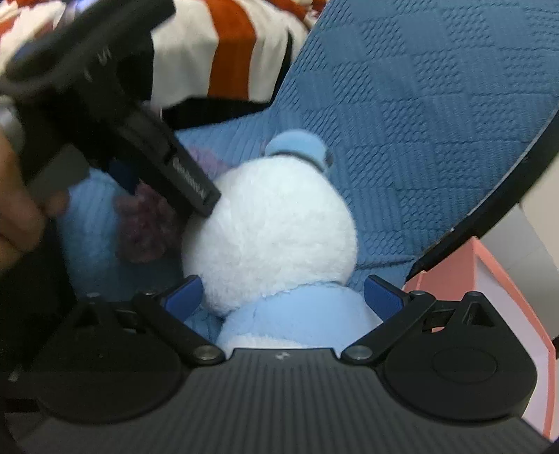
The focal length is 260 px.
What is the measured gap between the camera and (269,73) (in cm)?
38.6

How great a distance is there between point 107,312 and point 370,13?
0.396 m

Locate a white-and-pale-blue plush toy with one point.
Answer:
(280, 227)

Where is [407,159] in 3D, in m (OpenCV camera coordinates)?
(0.162, -0.080, 0.304)

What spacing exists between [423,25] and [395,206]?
254 millimetres

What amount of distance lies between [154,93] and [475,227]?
42.0 centimetres

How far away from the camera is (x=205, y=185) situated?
142 mm

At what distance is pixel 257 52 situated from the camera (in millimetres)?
348

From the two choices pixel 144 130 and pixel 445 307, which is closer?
pixel 445 307

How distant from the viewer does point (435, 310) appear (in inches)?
3.02

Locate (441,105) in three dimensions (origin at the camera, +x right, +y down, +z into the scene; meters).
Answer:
(0.192, -0.140, 0.248)

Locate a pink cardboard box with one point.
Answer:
(489, 297)

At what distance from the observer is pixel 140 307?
2.95 inches

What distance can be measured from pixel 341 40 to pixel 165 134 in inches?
11.86

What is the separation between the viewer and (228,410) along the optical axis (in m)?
0.040

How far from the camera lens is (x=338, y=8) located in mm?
267

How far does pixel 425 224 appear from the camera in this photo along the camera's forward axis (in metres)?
0.318

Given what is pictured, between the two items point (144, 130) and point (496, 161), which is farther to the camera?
point (496, 161)

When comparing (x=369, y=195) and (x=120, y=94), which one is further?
(x=369, y=195)
